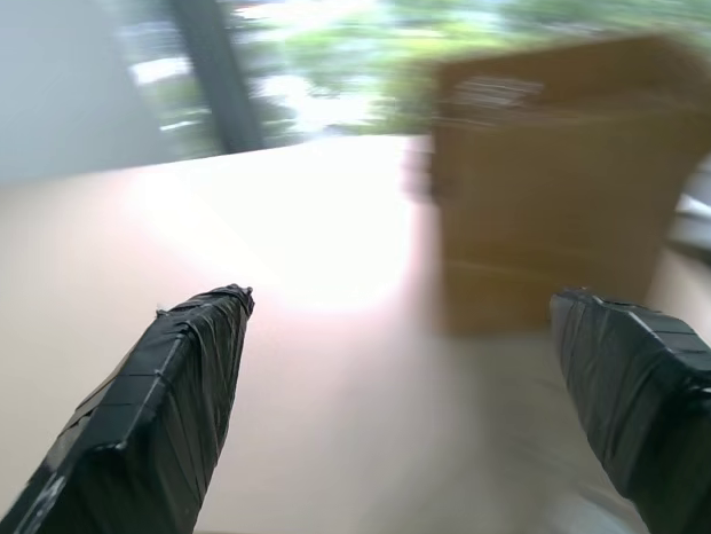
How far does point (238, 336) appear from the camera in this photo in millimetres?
96

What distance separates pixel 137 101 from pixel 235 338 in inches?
33.68

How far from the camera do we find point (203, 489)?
0.073 m

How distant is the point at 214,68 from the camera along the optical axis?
0.891 m

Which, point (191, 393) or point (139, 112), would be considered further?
point (139, 112)

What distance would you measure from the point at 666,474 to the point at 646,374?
0.046ft

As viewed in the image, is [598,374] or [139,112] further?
[139,112]

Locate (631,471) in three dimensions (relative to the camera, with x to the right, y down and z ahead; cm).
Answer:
(4.4, 3.2, 7.1)

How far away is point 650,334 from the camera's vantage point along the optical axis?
0.070m

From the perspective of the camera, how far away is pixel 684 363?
0.063 m

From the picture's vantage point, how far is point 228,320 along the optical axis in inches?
3.51

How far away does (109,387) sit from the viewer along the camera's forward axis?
6.1cm

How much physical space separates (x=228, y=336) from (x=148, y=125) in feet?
2.790

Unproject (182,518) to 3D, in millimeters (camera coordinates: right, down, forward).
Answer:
(-25, 37, 65)

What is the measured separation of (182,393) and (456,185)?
15.9cm

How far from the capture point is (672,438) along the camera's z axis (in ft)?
0.207

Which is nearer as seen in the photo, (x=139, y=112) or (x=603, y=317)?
(x=603, y=317)

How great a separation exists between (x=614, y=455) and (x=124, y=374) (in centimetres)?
7.9

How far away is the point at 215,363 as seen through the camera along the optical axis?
0.080 m

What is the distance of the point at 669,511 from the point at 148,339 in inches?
3.19

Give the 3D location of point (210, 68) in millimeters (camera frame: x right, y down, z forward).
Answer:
(-289, -395, 888)
